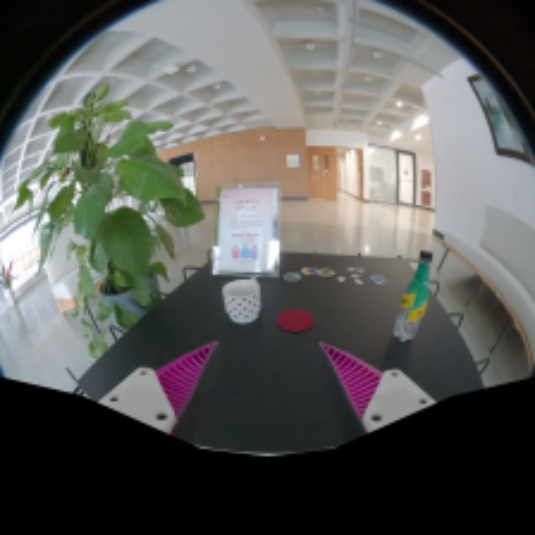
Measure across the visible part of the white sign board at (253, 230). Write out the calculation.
Actual size ≈ 21.7 cm
Opposite edges: (218, 230), (278, 230)
Apparent size = 278 − 218 = 60 px
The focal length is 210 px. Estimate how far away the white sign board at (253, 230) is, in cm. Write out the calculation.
Depth = focal length × actual size / apparent size = 210 × 21.7 / 60 = 76.0 cm
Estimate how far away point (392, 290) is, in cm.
58.8
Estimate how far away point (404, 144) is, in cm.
474.1
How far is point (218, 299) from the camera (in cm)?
60.0
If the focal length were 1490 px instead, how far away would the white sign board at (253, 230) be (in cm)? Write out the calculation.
Depth = focal length × actual size / apparent size = 1490 × 21.7 / 60 = 538.9 cm
